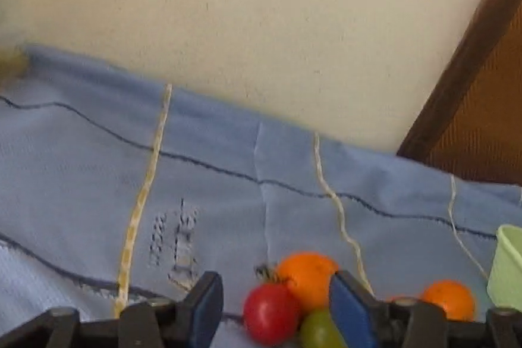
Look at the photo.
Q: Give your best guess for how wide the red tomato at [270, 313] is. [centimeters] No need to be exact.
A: 3 cm.
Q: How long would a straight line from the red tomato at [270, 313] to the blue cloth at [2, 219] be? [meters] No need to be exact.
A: 0.14 m.
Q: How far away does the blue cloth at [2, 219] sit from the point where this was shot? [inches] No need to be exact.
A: 8 in.
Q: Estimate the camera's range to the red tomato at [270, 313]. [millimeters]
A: 200 mm.
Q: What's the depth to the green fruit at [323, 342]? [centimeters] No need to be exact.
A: 20 cm.
